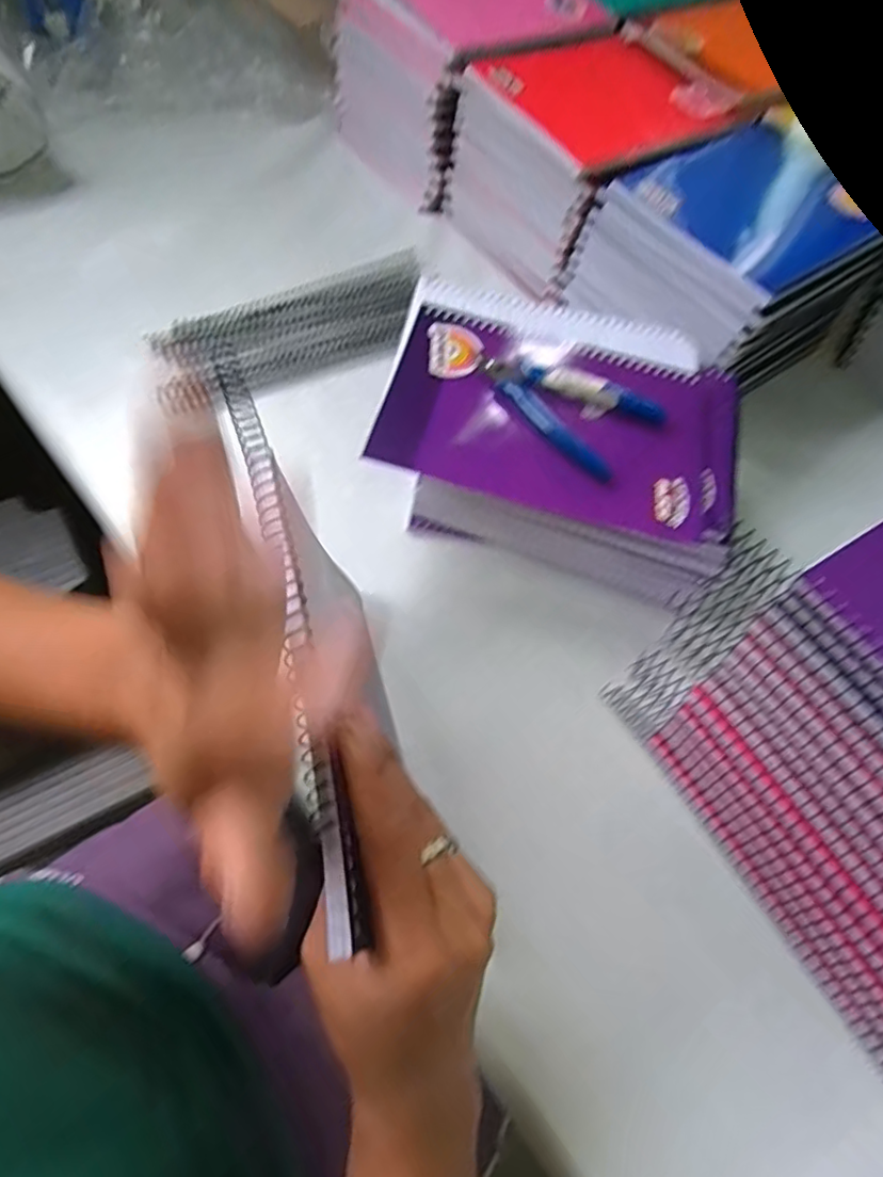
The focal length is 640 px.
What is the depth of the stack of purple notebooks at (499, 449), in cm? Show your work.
Endpoints: (378, 407), (734, 523)
Physical size: about 24.7 cm
Apparent size = sqrt((734 - 378)^2 + (523 - 407)^2) = 374 px
Depth = focal length * physical size / apparent size = 640 * 24.7 / 374 = 42.3 cm
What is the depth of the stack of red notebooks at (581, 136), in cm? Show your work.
Endpoints: (461, 232), (646, 50)
Physical size: about 22.9 cm
Apparent size = sqrt((646 - 461)^2 + (232 - 50)^2) = 260 px
Depth = focal length * physical size / apparent size = 640 * 22.9 / 260 = 56.4 cm
